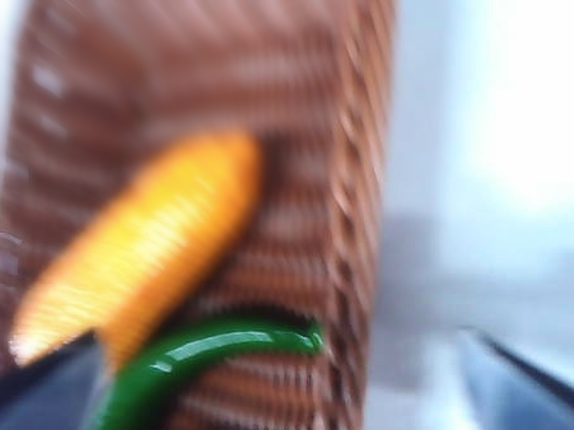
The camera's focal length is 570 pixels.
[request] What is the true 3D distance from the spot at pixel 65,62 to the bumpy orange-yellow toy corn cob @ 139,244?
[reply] About 114mm
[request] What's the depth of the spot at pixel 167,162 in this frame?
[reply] About 235mm
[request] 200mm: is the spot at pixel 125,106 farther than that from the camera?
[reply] Yes
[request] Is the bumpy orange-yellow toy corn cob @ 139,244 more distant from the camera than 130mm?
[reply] Yes
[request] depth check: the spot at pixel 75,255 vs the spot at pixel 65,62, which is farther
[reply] The spot at pixel 65,62
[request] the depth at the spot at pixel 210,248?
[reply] About 232mm
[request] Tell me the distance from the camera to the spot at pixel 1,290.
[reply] About 266mm
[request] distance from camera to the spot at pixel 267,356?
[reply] About 237mm
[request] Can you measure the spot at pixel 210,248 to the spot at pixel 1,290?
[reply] About 109mm
